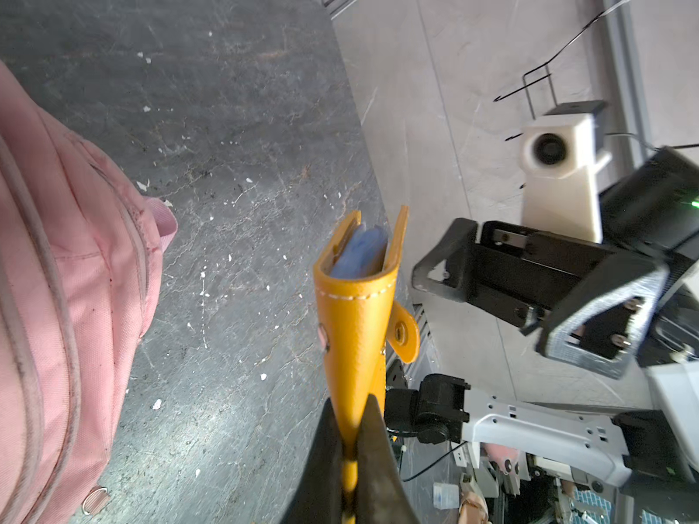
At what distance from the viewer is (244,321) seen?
1.102 ft

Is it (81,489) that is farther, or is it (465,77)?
(465,77)

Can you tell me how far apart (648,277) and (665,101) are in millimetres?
575

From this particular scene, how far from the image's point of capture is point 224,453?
295mm

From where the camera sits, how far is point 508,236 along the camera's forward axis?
0.21m

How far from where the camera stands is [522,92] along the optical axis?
57.0cm

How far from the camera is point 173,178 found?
0.29m

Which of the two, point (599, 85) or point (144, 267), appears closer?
point (144, 267)

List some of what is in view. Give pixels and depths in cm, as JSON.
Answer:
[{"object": "yellow snap-strap wallet", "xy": [356, 317], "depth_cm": 6.7}]

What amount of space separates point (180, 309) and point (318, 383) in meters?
0.22

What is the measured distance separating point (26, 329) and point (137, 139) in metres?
0.19

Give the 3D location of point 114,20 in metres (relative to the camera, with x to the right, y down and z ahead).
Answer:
(-0.221, -0.212, 0.267)

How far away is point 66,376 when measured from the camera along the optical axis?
165 millimetres

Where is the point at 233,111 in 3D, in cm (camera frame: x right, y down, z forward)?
(-14.9, -18.2, 37.0)

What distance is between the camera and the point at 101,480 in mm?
218

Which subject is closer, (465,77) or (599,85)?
(599,85)

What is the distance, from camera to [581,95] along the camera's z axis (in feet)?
1.72

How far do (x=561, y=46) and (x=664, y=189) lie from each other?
1.707 ft
